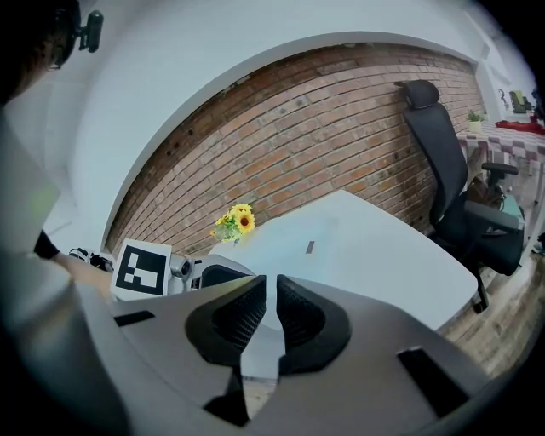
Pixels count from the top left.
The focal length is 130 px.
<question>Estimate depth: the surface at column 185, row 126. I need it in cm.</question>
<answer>52.3</answer>
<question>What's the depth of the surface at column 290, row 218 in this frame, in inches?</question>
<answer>23.0</answer>
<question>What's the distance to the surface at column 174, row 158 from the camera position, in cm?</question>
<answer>59.0</answer>
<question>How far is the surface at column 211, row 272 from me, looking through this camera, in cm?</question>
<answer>17.9</answer>
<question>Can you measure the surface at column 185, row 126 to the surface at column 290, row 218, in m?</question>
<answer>0.731</answer>
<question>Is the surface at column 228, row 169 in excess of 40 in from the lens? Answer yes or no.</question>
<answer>No.</answer>
